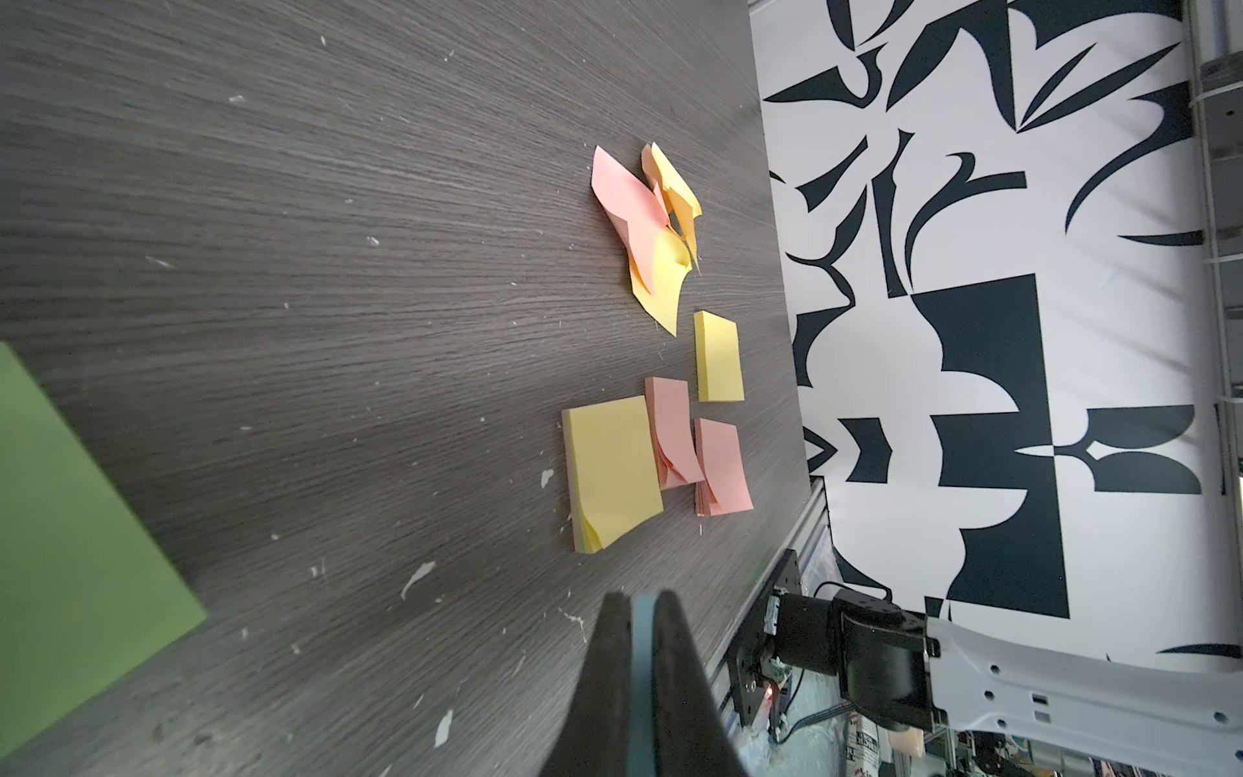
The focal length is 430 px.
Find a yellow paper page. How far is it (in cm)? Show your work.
Location: (718, 365)
Opposite edges: (715, 315), (721, 400)
Size in the image = sqrt((721 - 715)^2 + (400 - 315)^2) = 85 px
True size ≈ 7.5 cm
Depth = focal length * true size / size in the image = 430 * 7.5 / 85 = 37.9 cm
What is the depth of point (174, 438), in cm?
12.1
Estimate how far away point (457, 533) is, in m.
0.188
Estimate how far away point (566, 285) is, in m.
0.259
